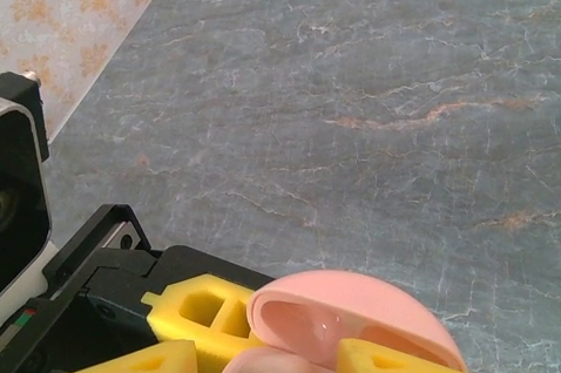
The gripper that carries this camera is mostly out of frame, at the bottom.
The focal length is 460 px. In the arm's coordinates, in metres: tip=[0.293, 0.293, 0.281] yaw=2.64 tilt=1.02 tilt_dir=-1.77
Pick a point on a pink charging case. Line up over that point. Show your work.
Pink charging case: pixel (305, 311)
Where the gripper would land: (280, 363)
Offset right in the picture ≈ 0.005 m
Offset up in the picture ≈ 0.011 m
Picture right, in the arm's axes = (cos(yaw), sin(yaw)) = (cos(2.64), sin(2.64)) = (-0.877, 0.481)
Picture up, in the arm's axes = (-sin(yaw), cos(yaw)) = (-0.481, -0.877)
Move = offset right × picture right + offset up × picture up = 0.005 × (-0.877, 0.481) + 0.011 × (-0.481, -0.877) = (-0.010, -0.007) m
Goal = tip + move = (0.293, 0.293) + (-0.010, -0.007) = (0.283, 0.286) m
Distance to move = √((-0.010)² + (-0.007)²) = 0.012 m
Lined up before moving (within 0.02 m)? 0.012 < 0.02, so yes
